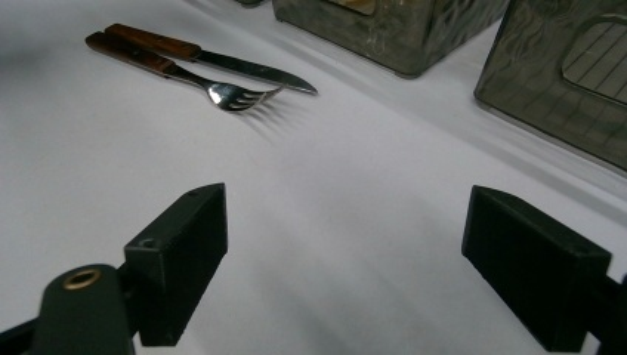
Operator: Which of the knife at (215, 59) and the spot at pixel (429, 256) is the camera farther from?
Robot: The knife at (215, 59), it's more distant.
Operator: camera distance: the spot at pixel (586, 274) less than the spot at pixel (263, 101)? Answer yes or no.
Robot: yes
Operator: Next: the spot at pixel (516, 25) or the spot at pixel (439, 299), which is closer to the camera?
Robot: The spot at pixel (439, 299).
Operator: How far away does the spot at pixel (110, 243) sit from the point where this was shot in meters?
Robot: Maybe 0.150 m.
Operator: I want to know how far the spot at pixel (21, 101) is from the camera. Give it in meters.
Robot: 0.231 m, roughly.
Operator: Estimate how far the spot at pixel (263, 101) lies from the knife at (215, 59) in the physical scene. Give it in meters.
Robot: It comes to 0.063 m.
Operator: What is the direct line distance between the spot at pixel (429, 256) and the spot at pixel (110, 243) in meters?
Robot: About 0.145 m.
